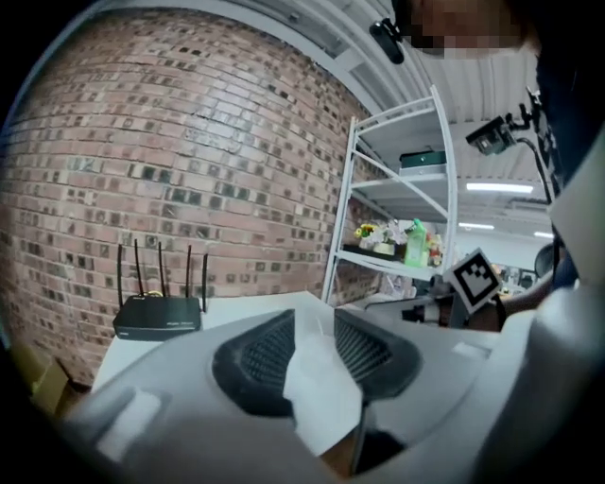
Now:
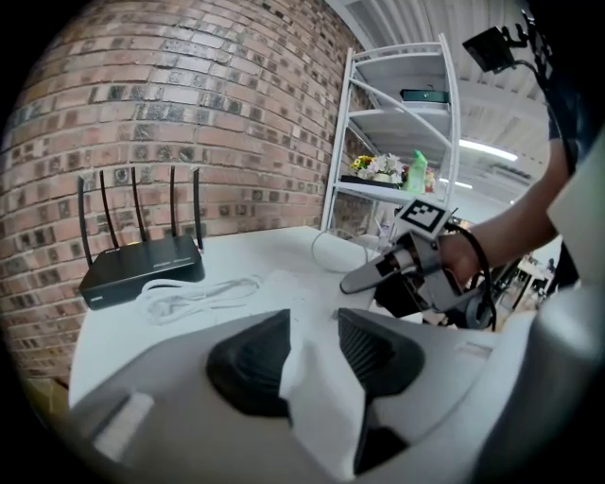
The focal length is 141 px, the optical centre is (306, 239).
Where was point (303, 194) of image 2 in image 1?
[305, 263]
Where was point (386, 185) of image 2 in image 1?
[384, 257]
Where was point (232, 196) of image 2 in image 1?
[238, 266]
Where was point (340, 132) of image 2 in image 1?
[343, 204]
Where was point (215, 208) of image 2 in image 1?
[223, 275]
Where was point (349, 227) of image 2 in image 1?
[357, 288]
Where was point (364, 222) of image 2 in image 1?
[375, 281]
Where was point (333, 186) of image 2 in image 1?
[334, 255]
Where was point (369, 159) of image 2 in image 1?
[371, 227]
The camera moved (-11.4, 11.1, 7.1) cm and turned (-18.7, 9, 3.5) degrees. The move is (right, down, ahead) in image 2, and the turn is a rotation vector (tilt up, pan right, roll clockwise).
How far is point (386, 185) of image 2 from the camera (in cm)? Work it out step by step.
Match in image 1: (384, 257)
Lens distortion: too large to triangulate
Depth by eye ≈ 61.2 cm
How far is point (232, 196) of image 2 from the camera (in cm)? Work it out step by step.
Match in image 1: (238, 266)
Lens distortion: too large to triangulate
Depth by eye ≈ 45.2 cm
